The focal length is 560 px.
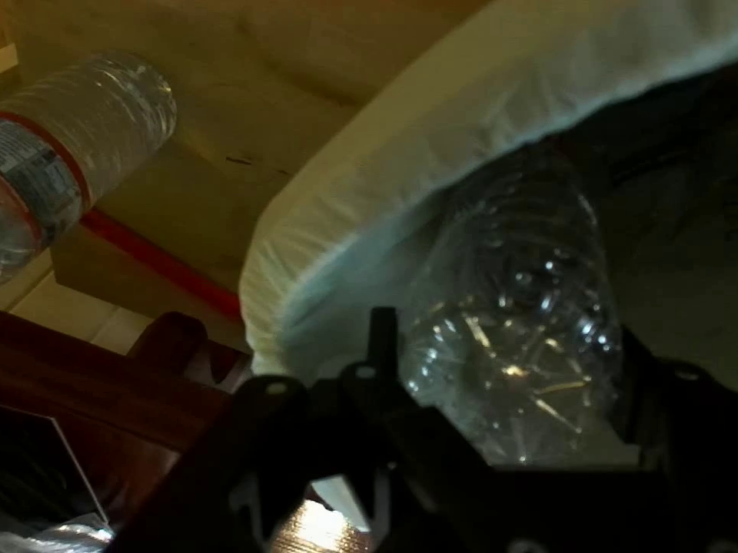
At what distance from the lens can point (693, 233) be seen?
0.25 meters

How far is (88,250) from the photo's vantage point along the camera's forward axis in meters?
0.46

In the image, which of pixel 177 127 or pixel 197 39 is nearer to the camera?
pixel 197 39

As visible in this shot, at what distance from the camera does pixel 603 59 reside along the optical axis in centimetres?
8.7

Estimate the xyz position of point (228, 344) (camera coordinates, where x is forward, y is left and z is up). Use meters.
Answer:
(0.488, 0.120, -0.059)

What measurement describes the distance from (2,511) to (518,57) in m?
0.35

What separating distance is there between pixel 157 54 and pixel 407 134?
282 mm

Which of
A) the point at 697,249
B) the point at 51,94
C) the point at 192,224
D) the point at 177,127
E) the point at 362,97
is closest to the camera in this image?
the point at 697,249

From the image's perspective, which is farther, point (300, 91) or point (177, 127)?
point (177, 127)

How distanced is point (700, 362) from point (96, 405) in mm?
297

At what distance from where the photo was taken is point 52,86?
0.958ft

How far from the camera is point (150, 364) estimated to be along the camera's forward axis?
0.34m

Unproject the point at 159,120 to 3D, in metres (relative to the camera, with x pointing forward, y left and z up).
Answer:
(0.340, 0.124, 0.093)

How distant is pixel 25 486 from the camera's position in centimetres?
32.4

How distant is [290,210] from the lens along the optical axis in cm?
13.1

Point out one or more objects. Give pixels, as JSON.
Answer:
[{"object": "clear plastic bottle", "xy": [519, 339]}]

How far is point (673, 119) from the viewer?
255mm

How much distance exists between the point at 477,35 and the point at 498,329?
67 mm
